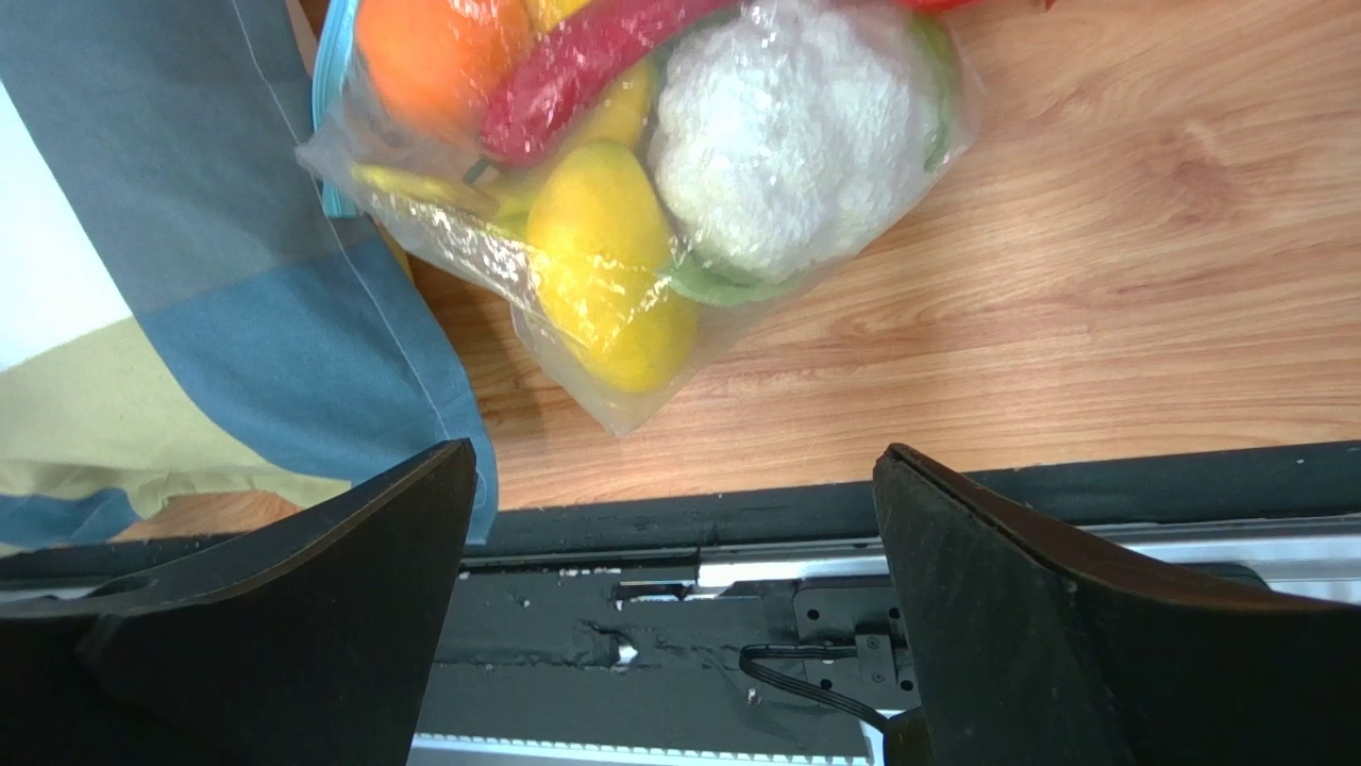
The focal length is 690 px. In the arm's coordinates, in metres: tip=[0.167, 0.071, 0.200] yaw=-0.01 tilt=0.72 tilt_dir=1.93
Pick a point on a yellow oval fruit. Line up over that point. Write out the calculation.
Yellow oval fruit: at (598, 230)
Going straight down, the gripper lands at: (797, 331)
Gap right in the picture ≈ -0.058 m
Gap up in the picture ≈ 0.048 m
Picture right, in the arm's axes = (cos(yaw), sin(yaw)) = (cos(-0.01), sin(-0.01)) = (1.000, -0.010)
Picture up, in the arm's axes = (-sin(yaw), cos(yaw)) = (0.010, 1.000)
Move = gap right * picture right + gap up * picture up = -0.058 * (1.000, -0.010) + 0.048 * (0.010, 1.000) = (-0.058, 0.049) m
Target = tip + move = (0.167, 0.071) + (-0.058, 0.049) = (0.109, 0.120) m
Length of the move = sqrt((-0.058)^2 + 0.049^2) = 0.076 m
Lined up before moving (within 0.02 m)? 0.076 >= 0.02, so no
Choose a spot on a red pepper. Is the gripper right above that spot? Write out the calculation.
Red pepper: at (611, 33)
Going straight down, the gripper lands at: (797, 331)
Gap right in the picture ≈ -0.058 m
Gap up in the picture ≈ 0.117 m
Picture right, in the arm's axes = (cos(yaw), sin(yaw)) = (cos(-0.01), sin(-0.01)) = (1.000, -0.010)
Picture up, in the arm's axes = (-sin(yaw), cos(yaw)) = (0.010, 1.000)
Move = gap right * picture right + gap up * picture up = -0.058 * (1.000, -0.010) + 0.117 * (0.010, 1.000) = (-0.057, 0.118) m
Target = tip + move = (0.167, 0.071) + (-0.057, 0.118) = (0.110, 0.189) m
Length of the move = sqrt((-0.057)^2 + 0.118^2) = 0.131 m
Lined up (within 0.02 m)? 0.131 >= 0.02, so no
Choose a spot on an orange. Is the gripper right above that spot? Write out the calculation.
Orange: at (441, 46)
Going straight down, the gripper lands at: (797, 331)
Gap right in the picture ≈ -0.124 m
Gap up in the picture ≈ 0.118 m
Picture right, in the arm's axes = (cos(yaw), sin(yaw)) = (cos(-0.01), sin(-0.01)) = (1.000, -0.010)
Picture up, in the arm's axes = (-sin(yaw), cos(yaw)) = (0.010, 1.000)
Move = gap right * picture right + gap up * picture up = -0.124 * (1.000, -0.010) + 0.118 * (0.010, 1.000) = (-0.123, 0.119) m
Target = tip + move = (0.167, 0.071) + (-0.123, 0.119) = (0.044, 0.190) m
Length of the move = sqrt((-0.123)^2 + 0.119^2) = 0.171 m
Lined up (within 0.02 m)? 0.171 >= 0.02, so no
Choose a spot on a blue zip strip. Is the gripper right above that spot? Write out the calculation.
Blue zip strip: at (337, 30)
Going straight down, the gripper lands at: (797, 331)
Gap right in the picture ≈ -0.178 m
Gap up in the picture ≈ 0.130 m
Picture right, in the arm's axes = (cos(yaw), sin(yaw)) = (cos(-0.01), sin(-0.01)) = (1.000, -0.010)
Picture up, in the arm's axes = (-sin(yaw), cos(yaw)) = (0.010, 1.000)
Move = gap right * picture right + gap up * picture up = -0.178 * (1.000, -0.010) + 0.130 * (0.010, 1.000) = (-0.177, 0.132) m
Target = tip + move = (0.167, 0.071) + (-0.177, 0.132) = (-0.010, 0.203) m
Length of the move = sqrt((-0.177)^2 + 0.132^2) = 0.221 m
Lined up (within 0.02 m)? 0.221 >= 0.02, so no
